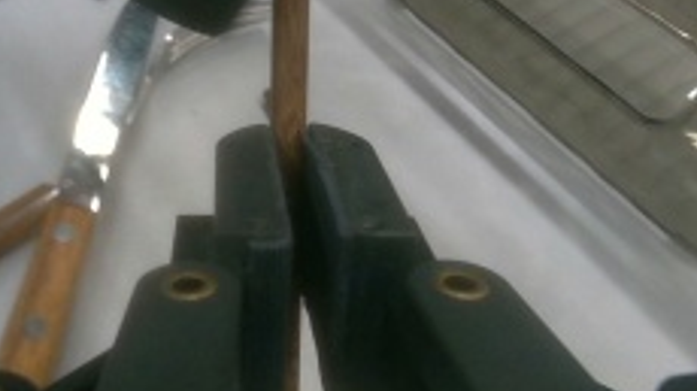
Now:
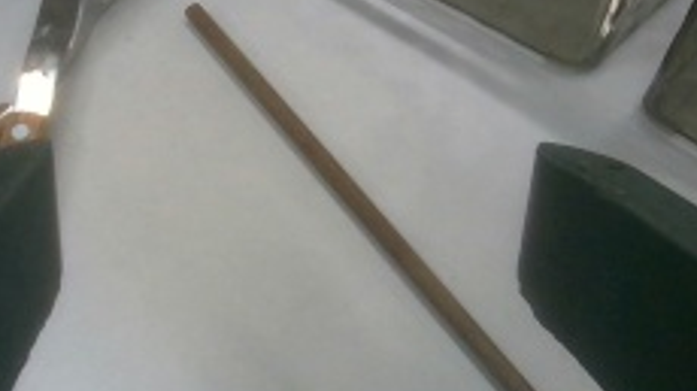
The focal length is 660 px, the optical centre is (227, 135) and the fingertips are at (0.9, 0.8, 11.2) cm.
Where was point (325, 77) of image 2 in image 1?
[416, 210]
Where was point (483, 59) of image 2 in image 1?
[598, 222]
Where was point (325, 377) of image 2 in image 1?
out of view
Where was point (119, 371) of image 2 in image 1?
out of view
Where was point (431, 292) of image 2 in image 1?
out of view
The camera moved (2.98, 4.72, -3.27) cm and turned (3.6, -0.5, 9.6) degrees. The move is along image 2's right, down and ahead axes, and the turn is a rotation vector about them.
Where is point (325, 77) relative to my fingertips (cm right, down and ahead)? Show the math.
Match in image 1: (416, 210)
Lens distortion: small
With the camera's turn undone = (416, 210) rotated by (-3.6, 0.5, -9.6) degrees = (437, 219)
Shift in y = 219 − 77 = 142 px
Pixels from centre = 219 − 135 = 84 px
Depth = (focal length × move down − pixels from centre × move ahead) ÷ shift = (660 × 4.72 − 84 × (-3.27)) ÷ 142 = (3115.2 − (-274.68)) ÷ 142 = 3389.88 ÷ 142 = 23.9 cm
Right of the camera = (x − centre x) × depth ÷ focal length = (325 − 227) × 23.9 ÷ 660 = 3.5 cm
Down from the camera = (y − centre y) × depth ÷ focal length = (77 − 135) × 23.9 ÷ 660 = -2.1 cm
From the fingertips = (right, down, depth) − fingertips = (3.5, -2.1, 23.9) − (0.9, 0.8, 11.2) = (2.6, -2.9, 12.7) cm
Would closing now pinch that exact spot? no
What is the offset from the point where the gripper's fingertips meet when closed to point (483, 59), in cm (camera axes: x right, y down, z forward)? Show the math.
Match in image 1: (598, 222)
Lens distortion: small
With the camera's turn undone = (598, 222) rotated by (-3.6, 0.5, -9.6) degrees = (621, 200)
Shift in y = 200 − 59 = 141 px
Pixels from centre = 200 − 135 = 65 px
Depth = (focal length × move down − pixels from centre × move ahead) ÷ shift = (660 × 4.72 − 65 × (-3.27)) ÷ 141 = (3115.2 − (-212.55)) ÷ 141 = 3327.75 ÷ 141 = 23.6 cm
Right of the camera = (x − centre x) × depth ÷ focal length = (483 − 227) × 23.6 ÷ 660 = 9.2 cm
Down from the camera = (y − centre y) × depth ÷ focal length = (59 − 135) × 23.6 ÷ 660 = -2.7 cm
From the fingertips = (right, down, depth) − fingertips = (9.2, -2.7, 23.6) − (0.9, 0.8, 11.2) = (8.3, -3.5, 12.4) cm
Would closing now pinch that exact spot? no
